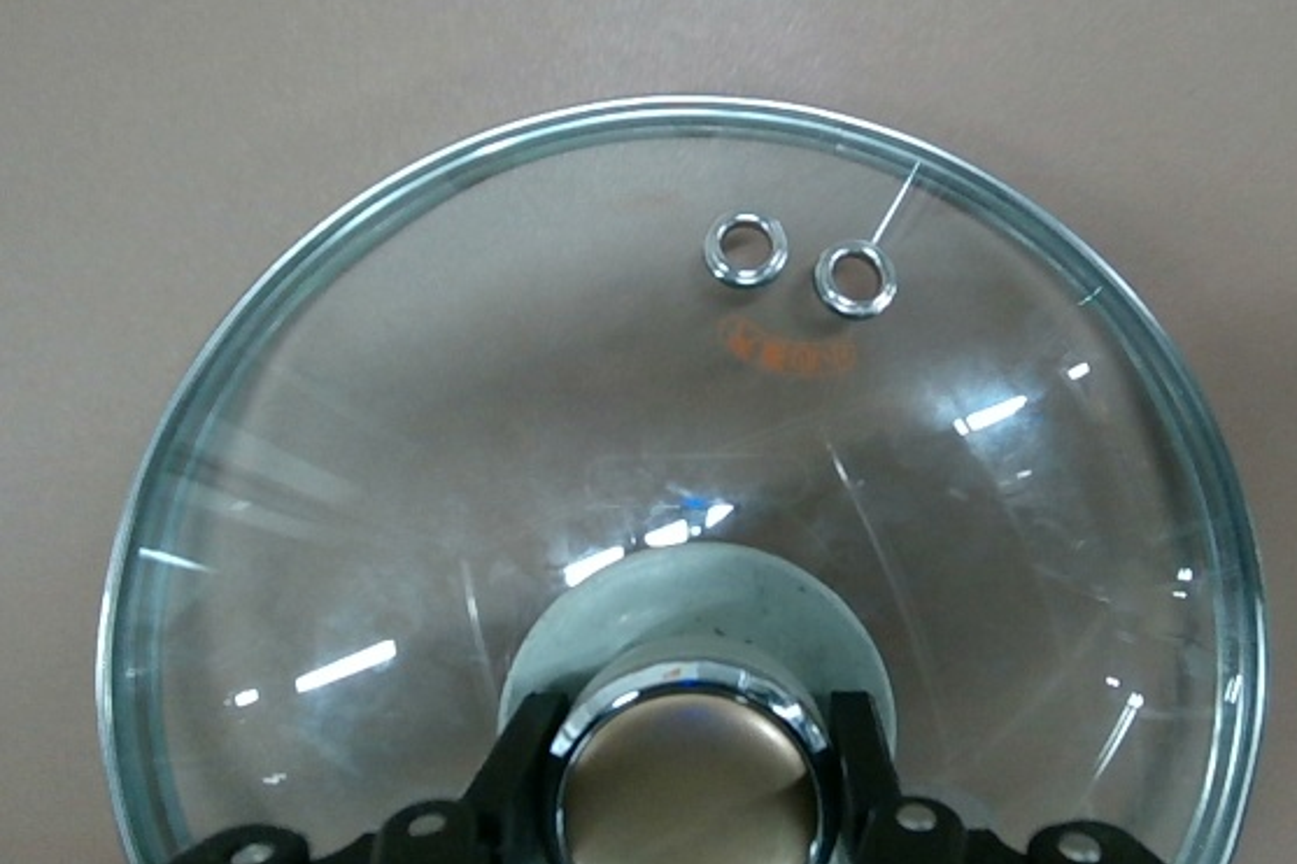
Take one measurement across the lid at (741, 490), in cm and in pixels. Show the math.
Physical span ≈ 23.5 cm
Edges: (138, 480), (1240, 499)
Span in the image = sqrt((1240 - 138)^2 + (499 - 480)^2) = 1102 px
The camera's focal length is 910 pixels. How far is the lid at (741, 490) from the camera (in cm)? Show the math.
Distance from the camera = focal length * physical span / span in the image = 910 * 23.5 / 1102 = 19.4 cm
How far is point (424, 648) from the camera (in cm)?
20.1
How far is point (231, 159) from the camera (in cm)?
18.3
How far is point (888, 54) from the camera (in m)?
0.19
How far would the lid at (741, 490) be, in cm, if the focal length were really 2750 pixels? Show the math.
Distance from the camera = focal length * physical span / span in the image = 2750 * 23.5 / 1102 = 58.6 cm
